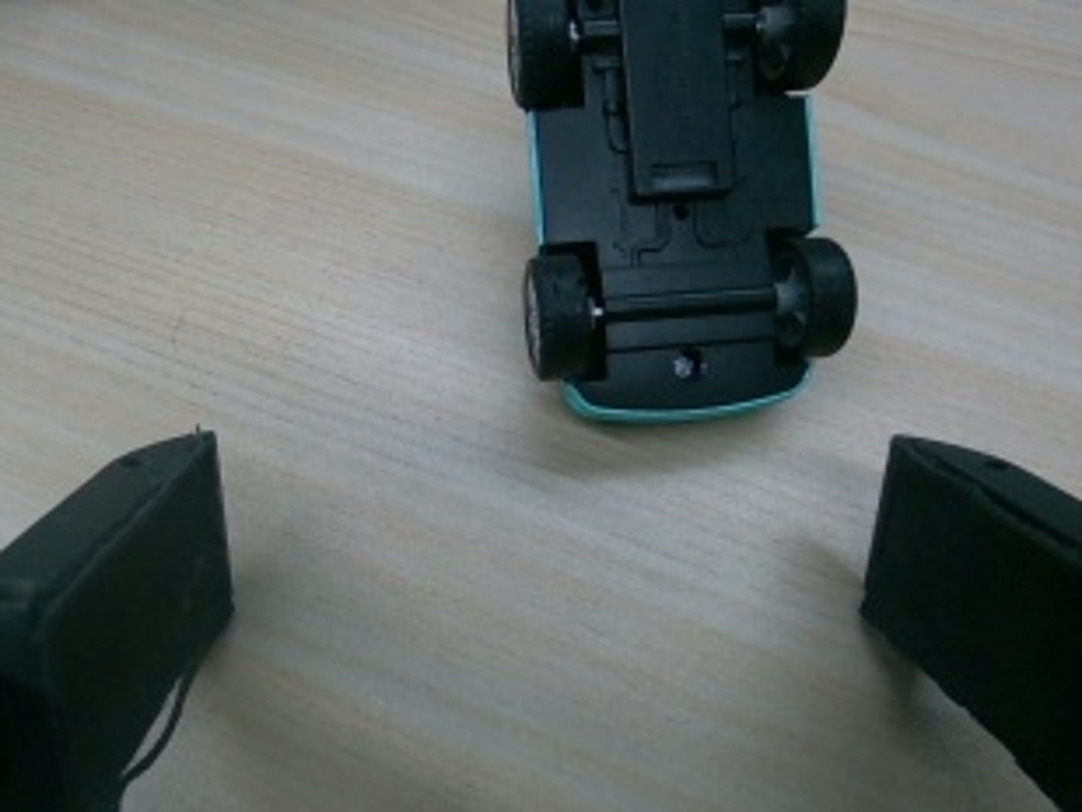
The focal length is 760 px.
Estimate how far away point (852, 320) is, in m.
0.10
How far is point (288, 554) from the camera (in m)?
0.10
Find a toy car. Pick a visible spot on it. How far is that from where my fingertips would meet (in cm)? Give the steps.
Where the fingertips would meet: pixel (538, 463), depth ≈ 11.2 cm
Toy car: pixel (688, 295), depth ≈ 10.1 cm
Ahead = object depth - fingertip depth = 10.1 - 11.2 = -1.1 cm
Right of the fingertips ≈ 1.9 cm
Down from the fingertips ≈ -2.3 cm
Straight-line distance = √(ahead² + right² + down²) = √((-1.1)² + 1.9² + (-2.3)²) = 3.2 cm
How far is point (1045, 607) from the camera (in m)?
0.06
